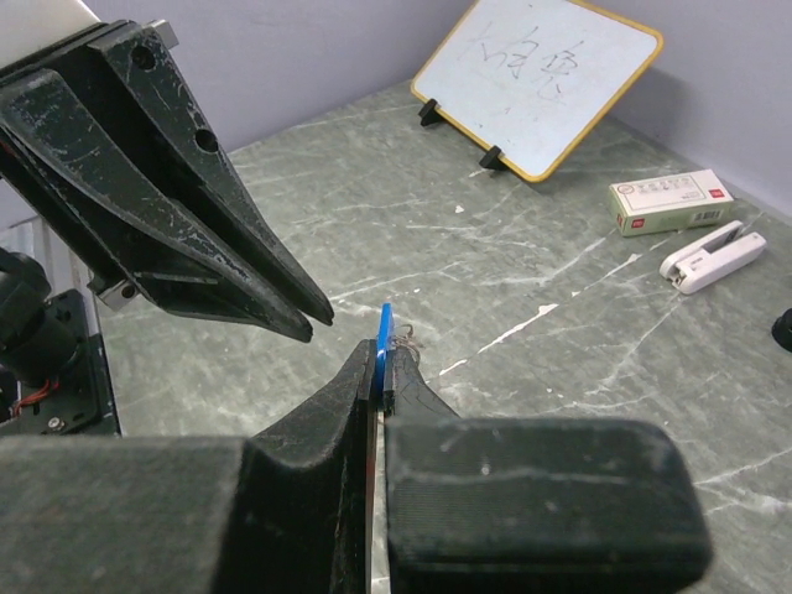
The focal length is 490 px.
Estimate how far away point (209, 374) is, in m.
0.492
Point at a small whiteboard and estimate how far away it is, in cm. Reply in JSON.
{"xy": [526, 73], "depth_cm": 62.6}
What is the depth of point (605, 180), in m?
0.604
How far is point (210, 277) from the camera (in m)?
0.191
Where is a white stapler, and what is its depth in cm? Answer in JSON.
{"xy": [724, 250], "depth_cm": 47.8}
